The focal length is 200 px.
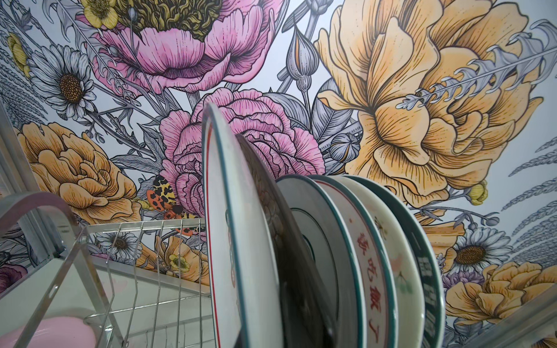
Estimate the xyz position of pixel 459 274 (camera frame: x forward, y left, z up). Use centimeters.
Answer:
(43.4, -41.7, -18.7)

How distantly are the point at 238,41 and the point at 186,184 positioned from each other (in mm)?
271

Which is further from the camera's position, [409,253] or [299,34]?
[299,34]

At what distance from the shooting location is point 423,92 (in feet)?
0.956

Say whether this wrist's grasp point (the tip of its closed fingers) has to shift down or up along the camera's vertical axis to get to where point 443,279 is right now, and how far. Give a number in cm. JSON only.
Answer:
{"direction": "down", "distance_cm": 15.3}

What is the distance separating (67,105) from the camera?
14.45 inches

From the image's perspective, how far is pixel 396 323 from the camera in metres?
0.115

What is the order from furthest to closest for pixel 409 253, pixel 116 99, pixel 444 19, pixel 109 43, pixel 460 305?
pixel 460 305
pixel 116 99
pixel 109 43
pixel 444 19
pixel 409 253

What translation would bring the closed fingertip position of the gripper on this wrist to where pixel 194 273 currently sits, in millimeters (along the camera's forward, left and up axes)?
(453, 218, -184)

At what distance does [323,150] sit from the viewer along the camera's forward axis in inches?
13.75

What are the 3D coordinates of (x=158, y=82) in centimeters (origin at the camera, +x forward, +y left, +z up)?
(33.1, 19.5, 16.1)

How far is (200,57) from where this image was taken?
30.7cm

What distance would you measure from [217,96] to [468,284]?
2.160 feet

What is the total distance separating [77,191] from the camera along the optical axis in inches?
18.26

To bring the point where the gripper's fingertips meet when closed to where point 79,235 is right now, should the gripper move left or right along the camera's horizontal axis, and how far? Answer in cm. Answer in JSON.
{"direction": "left", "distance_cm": 21.5}

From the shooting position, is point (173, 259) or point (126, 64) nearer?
point (126, 64)

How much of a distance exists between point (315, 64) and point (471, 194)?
351mm

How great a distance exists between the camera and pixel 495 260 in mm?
405

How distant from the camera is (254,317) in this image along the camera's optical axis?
67 millimetres

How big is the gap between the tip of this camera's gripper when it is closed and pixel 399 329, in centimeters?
10.3

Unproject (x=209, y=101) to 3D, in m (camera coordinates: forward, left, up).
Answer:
(0.335, 0.109, 0.133)

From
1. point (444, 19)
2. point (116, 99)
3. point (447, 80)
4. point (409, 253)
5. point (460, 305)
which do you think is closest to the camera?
point (409, 253)

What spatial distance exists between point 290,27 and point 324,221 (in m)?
0.268

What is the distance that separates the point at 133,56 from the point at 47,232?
0.524 meters

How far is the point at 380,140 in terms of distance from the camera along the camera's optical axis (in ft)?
1.083

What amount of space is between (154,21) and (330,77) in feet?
0.908

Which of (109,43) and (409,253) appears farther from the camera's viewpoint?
(109,43)
